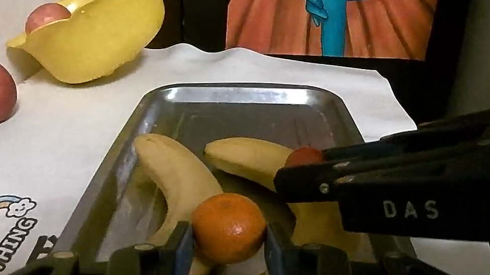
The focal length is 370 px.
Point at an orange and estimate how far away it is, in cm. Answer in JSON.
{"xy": [229, 224], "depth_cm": 14.9}
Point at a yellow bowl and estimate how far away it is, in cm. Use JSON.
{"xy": [118, 12], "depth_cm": 36.5}
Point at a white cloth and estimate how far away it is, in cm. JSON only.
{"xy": [45, 154], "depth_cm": 29.5}
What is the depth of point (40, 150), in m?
0.300
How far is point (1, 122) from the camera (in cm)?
34.0
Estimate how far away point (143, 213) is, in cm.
23.6
